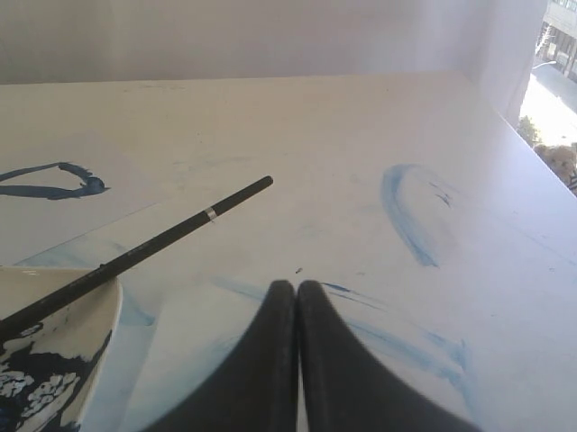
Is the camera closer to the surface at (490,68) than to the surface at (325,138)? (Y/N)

N.

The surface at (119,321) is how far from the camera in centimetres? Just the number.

31.3

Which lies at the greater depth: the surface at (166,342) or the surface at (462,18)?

surface at (462,18)

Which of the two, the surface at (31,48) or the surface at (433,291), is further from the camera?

surface at (31,48)

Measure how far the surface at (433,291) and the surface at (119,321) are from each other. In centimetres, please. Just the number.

22.8

